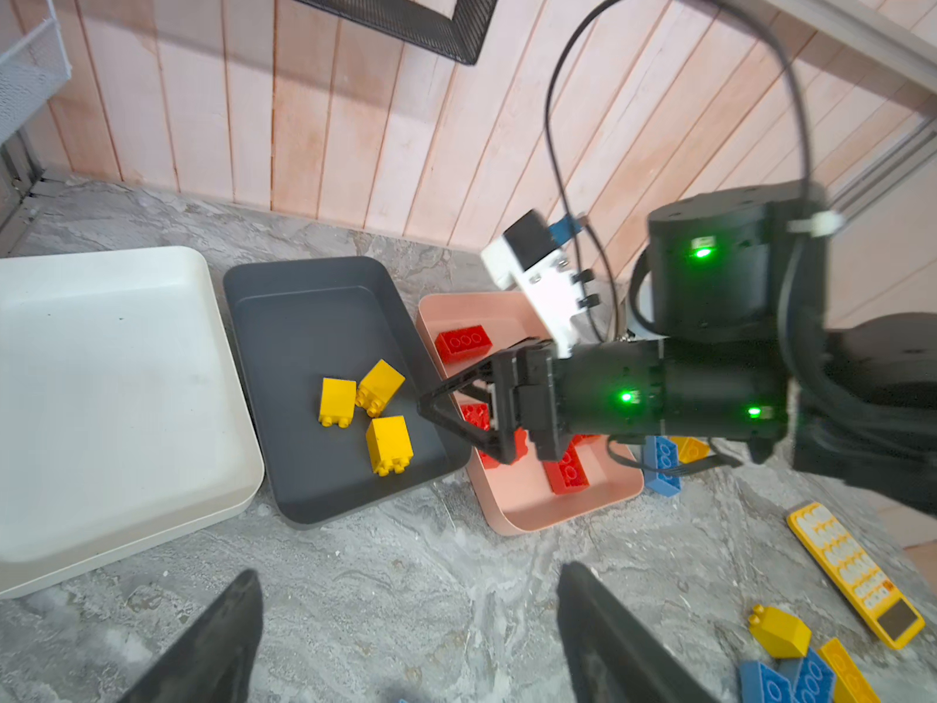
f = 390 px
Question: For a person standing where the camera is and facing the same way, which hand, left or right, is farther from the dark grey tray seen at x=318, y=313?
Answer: right

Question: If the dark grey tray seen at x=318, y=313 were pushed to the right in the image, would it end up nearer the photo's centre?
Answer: yes

